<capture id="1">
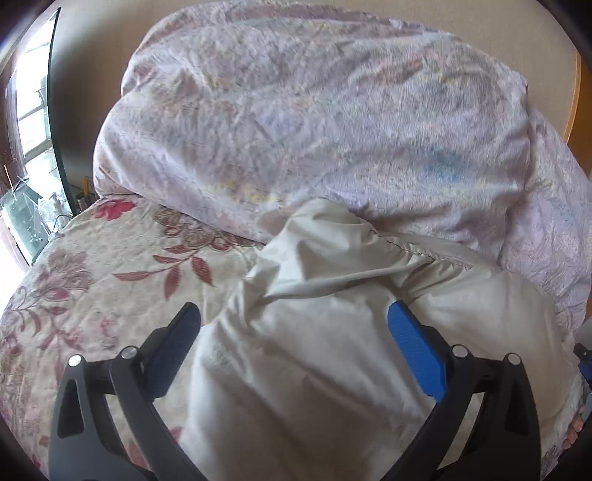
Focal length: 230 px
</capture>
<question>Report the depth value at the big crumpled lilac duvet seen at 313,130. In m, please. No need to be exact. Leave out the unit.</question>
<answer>0.20</answer>
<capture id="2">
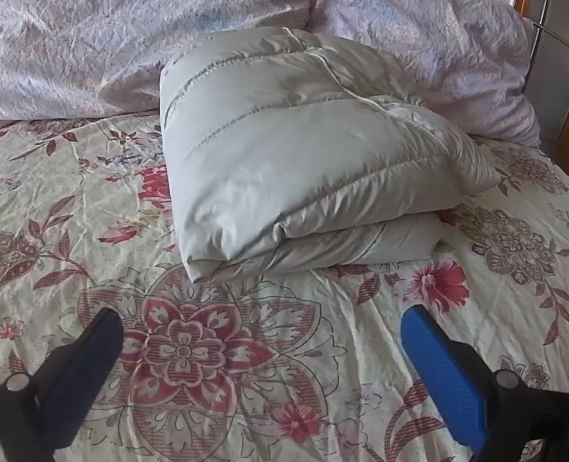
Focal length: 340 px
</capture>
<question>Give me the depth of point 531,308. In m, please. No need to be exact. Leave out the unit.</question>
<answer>0.27</answer>
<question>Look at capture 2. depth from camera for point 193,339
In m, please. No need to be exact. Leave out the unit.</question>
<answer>0.22</answer>
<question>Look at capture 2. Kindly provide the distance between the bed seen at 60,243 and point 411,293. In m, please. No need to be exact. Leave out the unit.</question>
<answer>0.32</answer>
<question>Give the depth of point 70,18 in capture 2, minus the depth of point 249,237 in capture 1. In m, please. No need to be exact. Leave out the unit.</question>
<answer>0.13</answer>
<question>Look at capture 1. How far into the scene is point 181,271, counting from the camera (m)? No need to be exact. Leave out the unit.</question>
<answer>0.20</answer>
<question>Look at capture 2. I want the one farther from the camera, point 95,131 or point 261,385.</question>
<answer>point 95,131</answer>
